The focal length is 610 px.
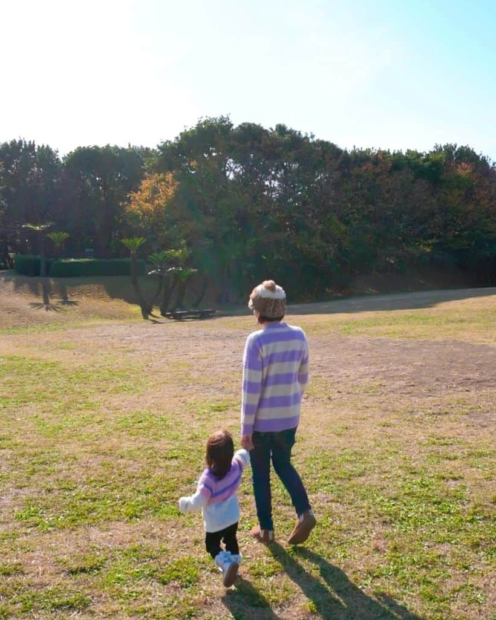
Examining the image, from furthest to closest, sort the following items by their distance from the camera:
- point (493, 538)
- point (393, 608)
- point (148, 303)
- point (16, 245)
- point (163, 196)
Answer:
point (16, 245) > point (163, 196) > point (148, 303) > point (493, 538) > point (393, 608)

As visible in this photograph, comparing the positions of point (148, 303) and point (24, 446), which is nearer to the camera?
point (24, 446)

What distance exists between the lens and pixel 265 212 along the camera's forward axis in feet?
95.6

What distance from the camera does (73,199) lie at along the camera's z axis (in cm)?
3992

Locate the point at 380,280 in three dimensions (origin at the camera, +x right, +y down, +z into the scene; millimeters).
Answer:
(7977, -1780, 36760)

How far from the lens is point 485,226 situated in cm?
3591

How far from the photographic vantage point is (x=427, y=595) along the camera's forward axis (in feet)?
10.2

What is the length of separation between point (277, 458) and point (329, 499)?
956 millimetres

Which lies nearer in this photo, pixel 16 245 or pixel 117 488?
pixel 117 488

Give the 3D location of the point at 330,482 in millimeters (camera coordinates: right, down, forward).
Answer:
(648, 1354, 4784)

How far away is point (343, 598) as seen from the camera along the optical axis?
311 cm

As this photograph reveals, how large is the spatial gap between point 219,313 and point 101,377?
14.4 meters

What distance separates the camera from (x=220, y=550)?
3349 millimetres

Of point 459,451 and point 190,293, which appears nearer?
point 459,451

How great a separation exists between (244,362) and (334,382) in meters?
5.56

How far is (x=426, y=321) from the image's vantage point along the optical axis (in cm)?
1588

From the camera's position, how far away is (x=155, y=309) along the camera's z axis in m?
26.2

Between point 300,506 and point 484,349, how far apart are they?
8.36 m

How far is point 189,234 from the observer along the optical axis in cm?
2850

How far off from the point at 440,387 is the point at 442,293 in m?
19.2

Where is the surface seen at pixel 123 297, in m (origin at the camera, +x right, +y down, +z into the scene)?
(-5.59, -0.54, 27.56)

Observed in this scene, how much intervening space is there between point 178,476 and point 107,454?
99cm

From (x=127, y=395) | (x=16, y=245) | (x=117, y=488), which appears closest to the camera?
(x=117, y=488)
